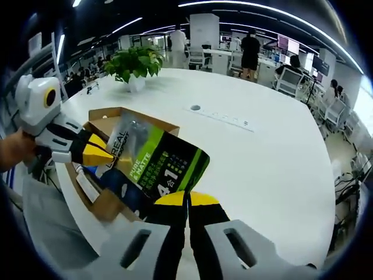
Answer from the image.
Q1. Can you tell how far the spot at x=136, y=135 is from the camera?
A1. about 158mm

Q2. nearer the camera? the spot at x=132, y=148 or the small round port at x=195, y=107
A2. the spot at x=132, y=148

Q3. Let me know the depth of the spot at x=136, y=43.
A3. about 4545mm

